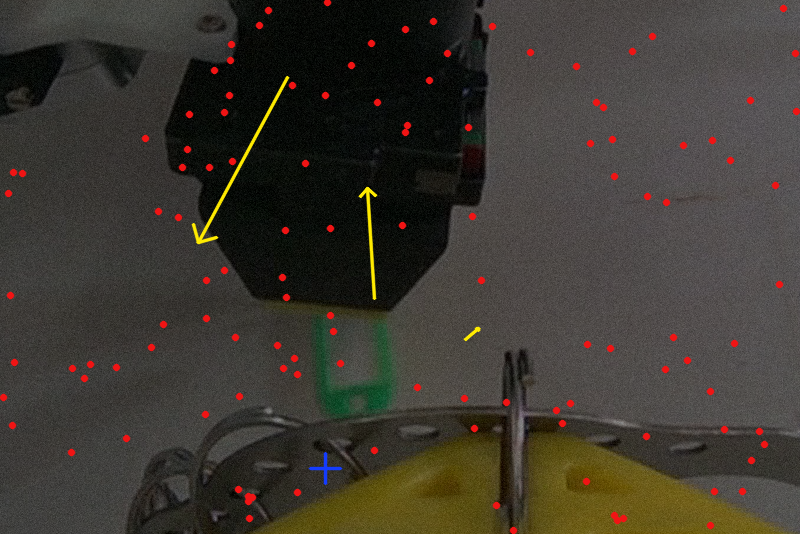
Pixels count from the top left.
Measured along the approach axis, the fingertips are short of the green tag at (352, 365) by 15.2 centimeters.
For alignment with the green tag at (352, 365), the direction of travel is left.
